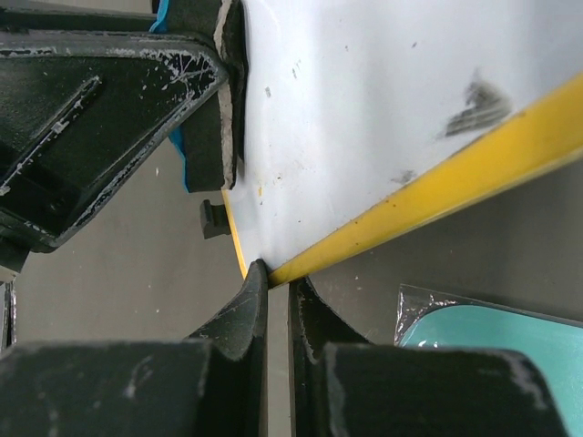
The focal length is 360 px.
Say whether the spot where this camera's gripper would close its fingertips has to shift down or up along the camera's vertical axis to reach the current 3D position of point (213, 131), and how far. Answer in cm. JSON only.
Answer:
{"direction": "up", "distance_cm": 5.3}

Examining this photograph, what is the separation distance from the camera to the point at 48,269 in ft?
1.28

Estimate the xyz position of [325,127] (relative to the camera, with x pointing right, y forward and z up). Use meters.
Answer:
(0.008, 0.086, 0.023)

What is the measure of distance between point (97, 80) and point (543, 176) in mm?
157

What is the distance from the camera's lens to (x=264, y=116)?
0.12m

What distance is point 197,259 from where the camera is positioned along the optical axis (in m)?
0.25

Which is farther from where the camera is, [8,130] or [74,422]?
[8,130]

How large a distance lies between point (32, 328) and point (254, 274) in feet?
1.37

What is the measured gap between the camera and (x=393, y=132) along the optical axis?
0.212ft

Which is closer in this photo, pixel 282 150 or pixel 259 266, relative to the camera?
pixel 282 150

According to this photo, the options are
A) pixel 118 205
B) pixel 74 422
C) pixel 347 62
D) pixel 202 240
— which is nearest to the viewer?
pixel 74 422

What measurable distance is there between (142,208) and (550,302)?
269 millimetres

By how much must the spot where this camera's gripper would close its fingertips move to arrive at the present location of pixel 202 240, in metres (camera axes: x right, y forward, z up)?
(-0.057, 0.095, 0.007)

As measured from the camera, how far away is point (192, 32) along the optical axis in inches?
4.20

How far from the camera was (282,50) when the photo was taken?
99 millimetres

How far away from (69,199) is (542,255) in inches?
6.77

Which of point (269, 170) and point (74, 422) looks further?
point (269, 170)

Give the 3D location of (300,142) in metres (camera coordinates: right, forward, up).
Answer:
(0.002, 0.099, 0.022)

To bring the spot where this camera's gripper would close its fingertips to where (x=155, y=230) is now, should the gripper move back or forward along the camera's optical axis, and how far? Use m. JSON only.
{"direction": "forward", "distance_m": 0.127}

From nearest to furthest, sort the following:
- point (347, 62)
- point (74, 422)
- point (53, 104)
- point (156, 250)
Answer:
1. point (74, 422)
2. point (347, 62)
3. point (53, 104)
4. point (156, 250)

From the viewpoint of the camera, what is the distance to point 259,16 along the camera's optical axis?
4.27 inches

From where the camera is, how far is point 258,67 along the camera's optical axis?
115 millimetres

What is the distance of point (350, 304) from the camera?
0.18 meters

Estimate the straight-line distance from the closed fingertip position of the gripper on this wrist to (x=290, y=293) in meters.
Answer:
0.04

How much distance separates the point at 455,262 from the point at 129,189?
25.6cm

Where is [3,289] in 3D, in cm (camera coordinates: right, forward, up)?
(-36.6, 44.8, -8.7)

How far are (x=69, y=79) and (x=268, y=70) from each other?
5.7cm
